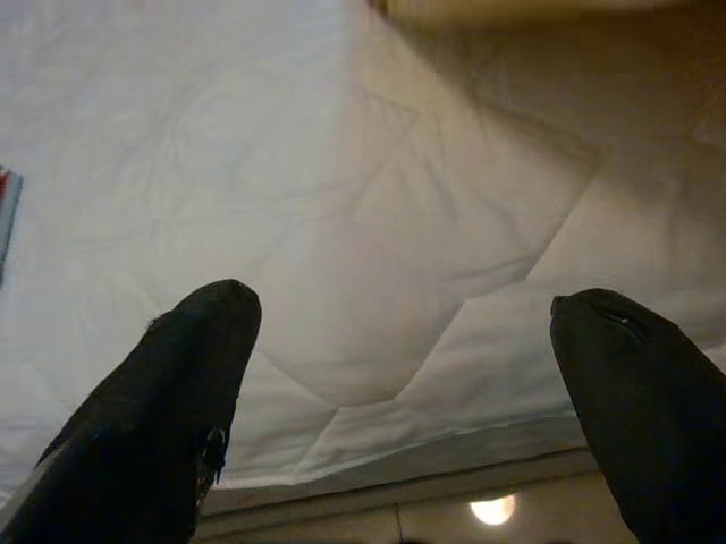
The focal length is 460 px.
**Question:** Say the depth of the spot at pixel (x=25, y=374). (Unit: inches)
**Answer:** 14.7 inches

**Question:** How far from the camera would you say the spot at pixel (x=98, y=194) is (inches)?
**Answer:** 16.6 inches

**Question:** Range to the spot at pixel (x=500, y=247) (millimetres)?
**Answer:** 267 millimetres

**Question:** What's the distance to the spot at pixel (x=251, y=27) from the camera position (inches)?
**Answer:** 17.5 inches

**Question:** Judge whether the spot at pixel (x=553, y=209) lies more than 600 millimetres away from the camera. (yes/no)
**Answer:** no

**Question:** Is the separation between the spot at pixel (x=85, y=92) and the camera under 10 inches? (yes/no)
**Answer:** no

